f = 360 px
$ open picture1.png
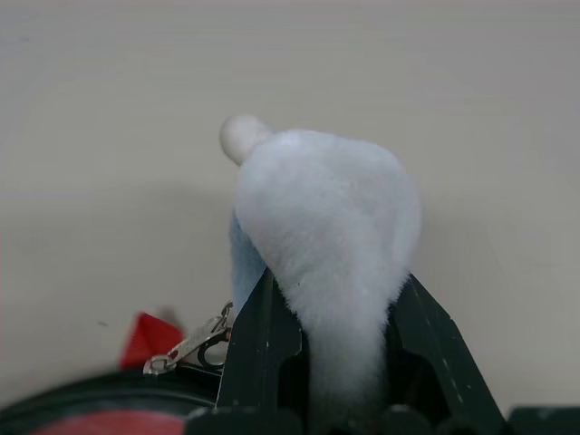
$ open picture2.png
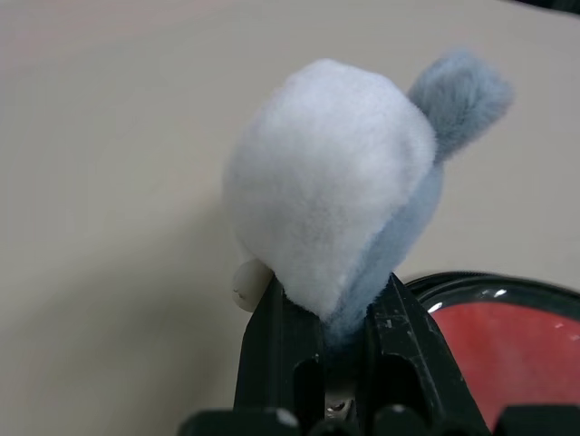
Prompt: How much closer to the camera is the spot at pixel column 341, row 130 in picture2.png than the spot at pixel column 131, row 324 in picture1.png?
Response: 83 mm.

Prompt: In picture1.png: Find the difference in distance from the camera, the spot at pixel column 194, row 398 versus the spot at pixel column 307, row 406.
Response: 54 mm.

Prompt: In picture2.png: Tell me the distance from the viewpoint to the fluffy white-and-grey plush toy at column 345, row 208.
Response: 60 mm.

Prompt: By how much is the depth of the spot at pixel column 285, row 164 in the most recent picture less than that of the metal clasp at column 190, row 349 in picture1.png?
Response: 63 mm.

